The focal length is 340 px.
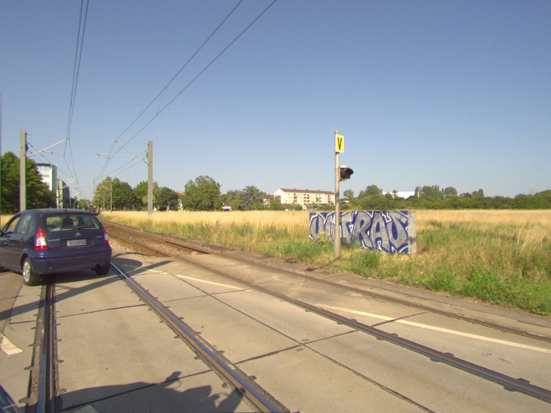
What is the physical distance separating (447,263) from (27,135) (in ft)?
92.9

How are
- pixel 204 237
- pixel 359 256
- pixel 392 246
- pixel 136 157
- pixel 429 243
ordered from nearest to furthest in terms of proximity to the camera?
1. pixel 359 256
2. pixel 392 246
3. pixel 429 243
4. pixel 204 237
5. pixel 136 157

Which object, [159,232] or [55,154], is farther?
[55,154]

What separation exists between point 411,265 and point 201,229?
987 centimetres

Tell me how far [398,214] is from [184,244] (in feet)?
35.9

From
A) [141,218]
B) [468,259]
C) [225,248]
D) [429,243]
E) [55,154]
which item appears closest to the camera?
[468,259]

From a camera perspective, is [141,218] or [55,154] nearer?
[55,154]

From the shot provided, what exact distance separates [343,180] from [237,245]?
5545 millimetres

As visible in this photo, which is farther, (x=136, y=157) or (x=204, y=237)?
(x=136, y=157)

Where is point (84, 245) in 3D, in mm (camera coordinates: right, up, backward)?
(-3355, -661, -5829)

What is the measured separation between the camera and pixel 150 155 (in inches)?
1135

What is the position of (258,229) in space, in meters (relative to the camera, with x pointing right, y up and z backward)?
(-0.67, -0.85, -12.82)

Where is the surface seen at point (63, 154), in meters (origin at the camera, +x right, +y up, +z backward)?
(-16.36, 3.89, -25.57)

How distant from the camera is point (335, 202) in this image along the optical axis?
8.52m

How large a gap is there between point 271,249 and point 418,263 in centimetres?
459

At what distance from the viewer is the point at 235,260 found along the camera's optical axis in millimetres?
12738

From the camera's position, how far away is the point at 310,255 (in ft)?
30.0

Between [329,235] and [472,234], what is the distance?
4.31 metres

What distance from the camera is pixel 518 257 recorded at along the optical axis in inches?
273

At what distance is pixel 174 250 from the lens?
48.2 ft

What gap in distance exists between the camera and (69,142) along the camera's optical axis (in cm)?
2592

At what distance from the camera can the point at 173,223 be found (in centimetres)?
2130

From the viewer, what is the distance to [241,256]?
10.8m
